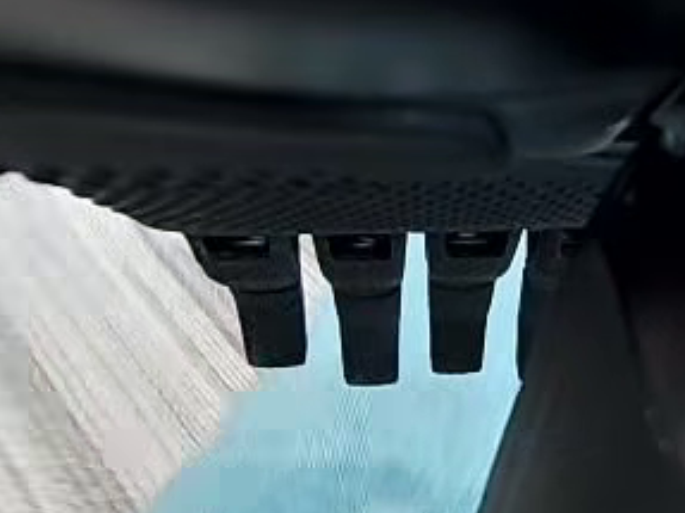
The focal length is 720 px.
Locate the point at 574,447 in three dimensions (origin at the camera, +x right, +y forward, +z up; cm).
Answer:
(2.2, 6.5, -1.8)

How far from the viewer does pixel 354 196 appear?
3.30 inches

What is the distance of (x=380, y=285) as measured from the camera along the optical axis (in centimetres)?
14.1

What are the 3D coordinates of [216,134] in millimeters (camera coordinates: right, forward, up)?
(-11, 67, 11)

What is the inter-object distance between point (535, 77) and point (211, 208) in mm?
42

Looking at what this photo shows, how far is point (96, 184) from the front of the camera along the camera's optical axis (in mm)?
78

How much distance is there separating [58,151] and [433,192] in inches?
1.44

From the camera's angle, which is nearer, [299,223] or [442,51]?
[442,51]

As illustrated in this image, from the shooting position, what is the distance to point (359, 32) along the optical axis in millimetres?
58

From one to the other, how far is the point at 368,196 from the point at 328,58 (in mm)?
26

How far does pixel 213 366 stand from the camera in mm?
490

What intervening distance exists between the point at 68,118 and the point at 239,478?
0.381 m

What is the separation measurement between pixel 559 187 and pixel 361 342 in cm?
8.9

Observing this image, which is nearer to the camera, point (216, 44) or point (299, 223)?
point (216, 44)

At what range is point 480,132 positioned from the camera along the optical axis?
0.214 ft

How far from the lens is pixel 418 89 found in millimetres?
62

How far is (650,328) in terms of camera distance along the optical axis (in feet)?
0.191

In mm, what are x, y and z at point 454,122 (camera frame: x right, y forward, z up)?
(10, 64, 12)

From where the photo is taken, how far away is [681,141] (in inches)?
2.47

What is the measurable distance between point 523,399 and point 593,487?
0.014 metres
